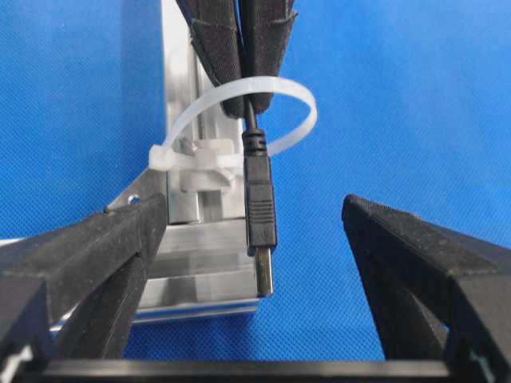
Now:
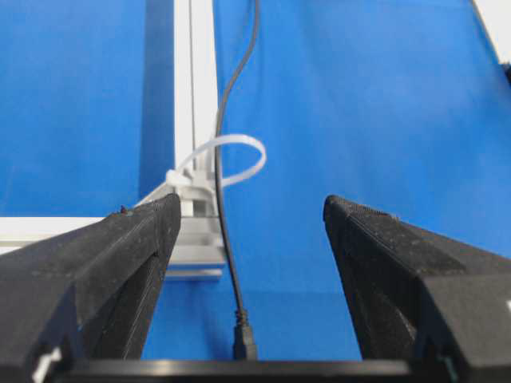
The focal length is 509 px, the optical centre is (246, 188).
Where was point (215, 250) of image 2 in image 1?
[243, 277]
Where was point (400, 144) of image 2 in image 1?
out of view
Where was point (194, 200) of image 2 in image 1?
[200, 191]
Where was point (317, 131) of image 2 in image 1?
[395, 48]
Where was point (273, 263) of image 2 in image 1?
[341, 276]
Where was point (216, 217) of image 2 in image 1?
[242, 218]
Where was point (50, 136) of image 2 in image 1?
out of view
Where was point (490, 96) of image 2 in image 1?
out of view
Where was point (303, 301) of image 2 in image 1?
hidden
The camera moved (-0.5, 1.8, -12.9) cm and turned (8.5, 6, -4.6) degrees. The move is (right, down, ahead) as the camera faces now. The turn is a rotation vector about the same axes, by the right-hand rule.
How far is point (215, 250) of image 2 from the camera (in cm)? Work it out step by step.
In image 1: (243, 277)
Lens distortion: small
Without the rotation = (243, 277) rotated by (-8.5, -6, 4.6) degrees = (178, 356)
Shift in y = 356 - 250 = 106 px
Pixels from centre = 356 - 188 = 168 px
Depth = (focal length * move down - pixels from centre * move ahead) / shift = (509 * 1.8 - 168 * (-12.9)) / 106 = (916.2 - (-2167.2)) / 106 = 3083.4 / 106 = 29.1 cm
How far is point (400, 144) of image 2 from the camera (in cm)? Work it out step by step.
In image 1: out of view, so can't triangulate
Depth ≈ 39.8 cm
